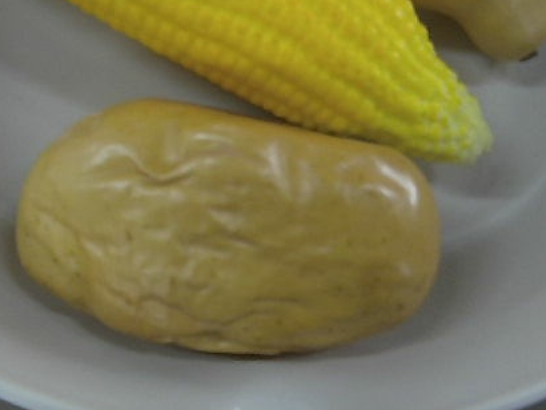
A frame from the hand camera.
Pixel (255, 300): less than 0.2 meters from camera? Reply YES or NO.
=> YES
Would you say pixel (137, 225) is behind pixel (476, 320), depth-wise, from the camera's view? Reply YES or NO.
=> NO
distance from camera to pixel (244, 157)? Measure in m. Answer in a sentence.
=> From the look of it, pixel (244, 157) is 0.127 meters from the camera.
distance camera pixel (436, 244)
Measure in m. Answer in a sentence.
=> Along the camera's viewing axis, pixel (436, 244) is 0.142 meters out.
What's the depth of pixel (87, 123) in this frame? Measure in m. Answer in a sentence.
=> From the look of it, pixel (87, 123) is 0.134 meters from the camera.
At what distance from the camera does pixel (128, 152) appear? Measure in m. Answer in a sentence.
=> Relative to the camera, pixel (128, 152) sits at a depth of 0.128 meters.
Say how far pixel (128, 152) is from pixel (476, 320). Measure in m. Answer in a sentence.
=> Between pixel (128, 152) and pixel (476, 320), the distance is 0.094 meters.
